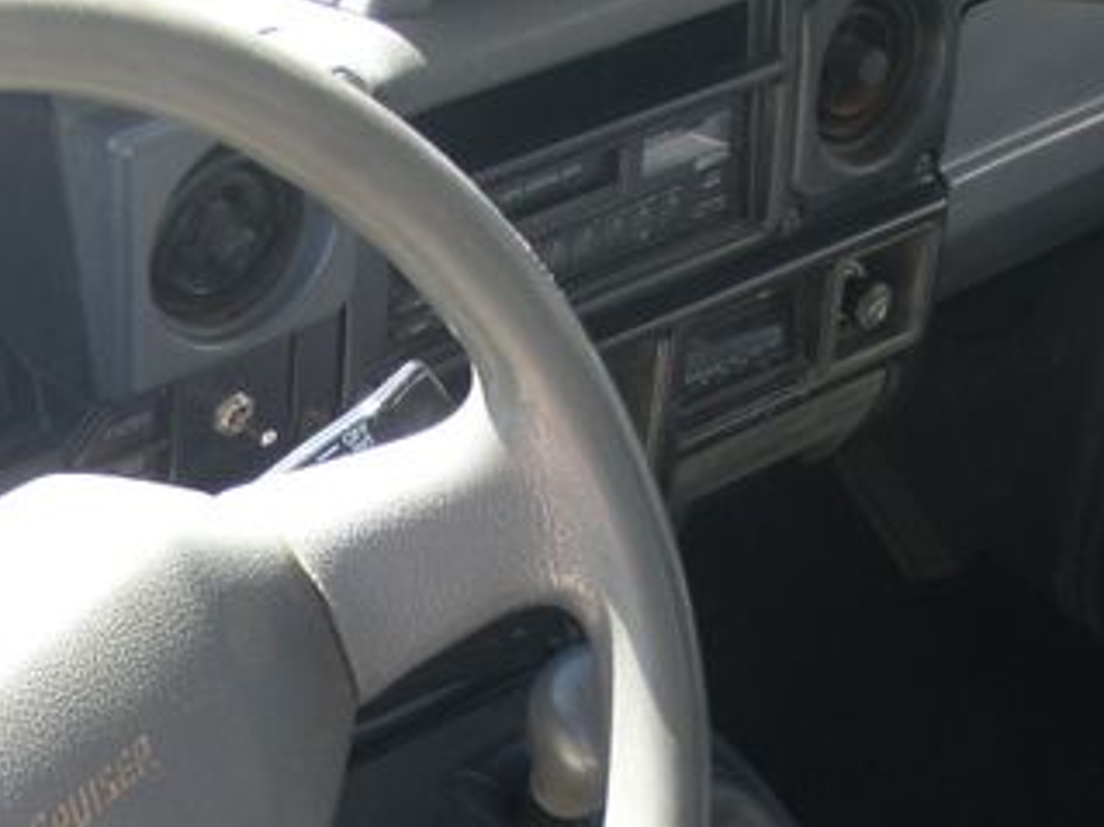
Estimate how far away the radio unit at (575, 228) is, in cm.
111.7
